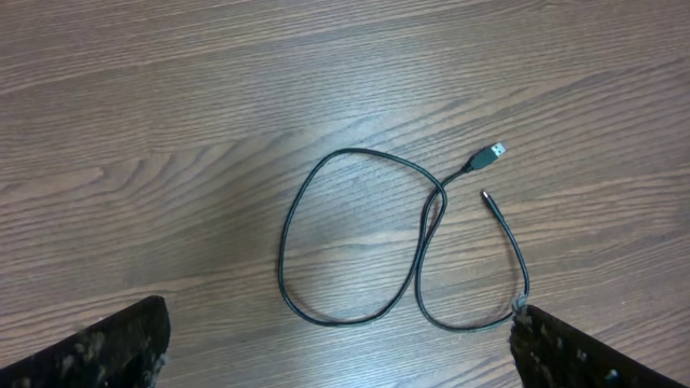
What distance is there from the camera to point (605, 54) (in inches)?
15.07

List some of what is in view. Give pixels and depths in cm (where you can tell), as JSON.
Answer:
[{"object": "counter", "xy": [129, 97], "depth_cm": 33.9}, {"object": "loose cable", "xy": [283, 253]}]

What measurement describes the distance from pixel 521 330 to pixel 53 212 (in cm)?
41.2

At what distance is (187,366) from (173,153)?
21.7cm

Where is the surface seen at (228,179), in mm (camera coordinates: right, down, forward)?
(-118, -15, 351)

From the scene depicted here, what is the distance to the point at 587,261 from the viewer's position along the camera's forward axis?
0.390 m

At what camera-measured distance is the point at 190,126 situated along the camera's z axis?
345mm

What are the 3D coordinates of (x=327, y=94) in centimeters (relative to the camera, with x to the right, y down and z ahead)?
(-1.9, -10.2, 35.7)

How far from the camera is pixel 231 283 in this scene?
1.164 feet

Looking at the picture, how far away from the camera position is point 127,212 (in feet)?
1.125

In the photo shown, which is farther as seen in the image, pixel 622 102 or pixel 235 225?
pixel 622 102

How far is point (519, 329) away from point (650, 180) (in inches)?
16.86

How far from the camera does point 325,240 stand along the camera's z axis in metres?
0.362

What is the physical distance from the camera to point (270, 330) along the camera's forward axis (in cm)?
36.0

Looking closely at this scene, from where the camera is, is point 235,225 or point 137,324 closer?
point 137,324

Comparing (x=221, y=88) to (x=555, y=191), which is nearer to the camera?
(x=221, y=88)

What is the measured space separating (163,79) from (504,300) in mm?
423

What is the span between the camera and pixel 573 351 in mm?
71
